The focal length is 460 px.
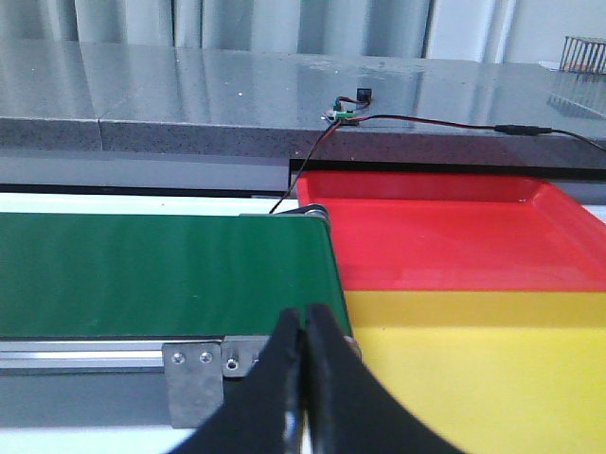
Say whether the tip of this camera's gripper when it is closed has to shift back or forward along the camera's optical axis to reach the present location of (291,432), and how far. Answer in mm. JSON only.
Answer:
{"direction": "back", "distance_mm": 52}

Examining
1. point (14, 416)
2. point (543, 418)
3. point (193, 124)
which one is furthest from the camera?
point (193, 124)

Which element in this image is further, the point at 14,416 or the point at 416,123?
the point at 416,123

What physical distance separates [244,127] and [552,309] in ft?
1.209

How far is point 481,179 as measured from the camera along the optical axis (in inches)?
23.40

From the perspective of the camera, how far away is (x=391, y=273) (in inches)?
17.69

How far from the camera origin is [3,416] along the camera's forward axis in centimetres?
28.5

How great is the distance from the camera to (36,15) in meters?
1.043

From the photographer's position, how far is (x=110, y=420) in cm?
29.1

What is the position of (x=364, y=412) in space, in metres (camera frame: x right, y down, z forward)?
(0.009, 0.029, 0.070)

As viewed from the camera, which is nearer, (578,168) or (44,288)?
(44,288)

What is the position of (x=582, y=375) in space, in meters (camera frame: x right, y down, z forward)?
(0.203, 0.117, 0.343)

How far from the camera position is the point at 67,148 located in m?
0.550

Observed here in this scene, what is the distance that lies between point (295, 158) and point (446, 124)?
192 millimetres

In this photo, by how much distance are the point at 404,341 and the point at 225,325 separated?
6.20 inches

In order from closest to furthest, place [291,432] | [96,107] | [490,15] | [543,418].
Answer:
[291,432] → [543,418] → [96,107] → [490,15]

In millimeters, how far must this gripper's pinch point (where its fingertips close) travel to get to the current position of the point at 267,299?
185

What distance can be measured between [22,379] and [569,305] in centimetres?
40.0

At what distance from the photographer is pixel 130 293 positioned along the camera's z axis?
11.77 inches

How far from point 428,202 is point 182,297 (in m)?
0.393

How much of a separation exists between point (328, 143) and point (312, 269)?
26.0cm

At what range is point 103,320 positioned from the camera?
276 millimetres

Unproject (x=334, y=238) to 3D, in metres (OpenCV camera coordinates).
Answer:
(0.031, 0.024, 0.507)

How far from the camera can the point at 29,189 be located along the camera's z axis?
0.587 m

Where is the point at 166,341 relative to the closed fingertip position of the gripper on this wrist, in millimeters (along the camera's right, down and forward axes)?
(-81, 40, 150)

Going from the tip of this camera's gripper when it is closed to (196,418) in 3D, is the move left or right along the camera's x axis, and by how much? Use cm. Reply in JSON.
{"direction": "left", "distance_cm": 6.9}
